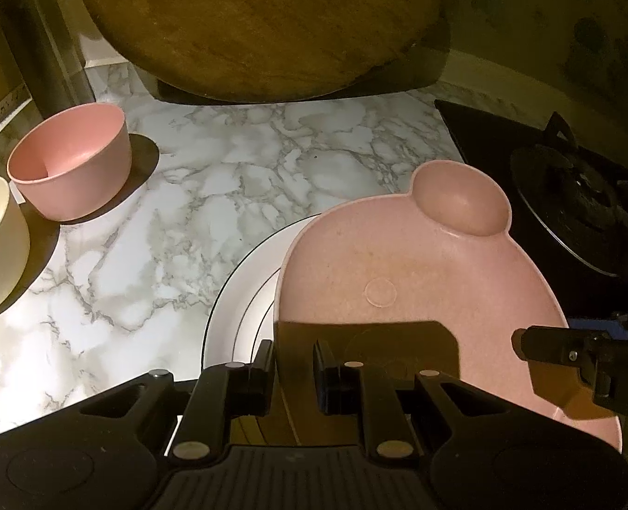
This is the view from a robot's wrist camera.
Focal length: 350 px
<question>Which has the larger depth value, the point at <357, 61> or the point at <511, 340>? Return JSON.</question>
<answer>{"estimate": "point at <357, 61>"}</answer>
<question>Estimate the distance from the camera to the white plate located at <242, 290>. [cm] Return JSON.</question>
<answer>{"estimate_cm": 18.8}</answer>
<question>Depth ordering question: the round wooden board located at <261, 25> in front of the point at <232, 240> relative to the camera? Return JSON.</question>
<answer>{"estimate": false}</answer>
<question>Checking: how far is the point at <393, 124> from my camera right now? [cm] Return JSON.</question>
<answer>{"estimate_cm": 37.6}</answer>
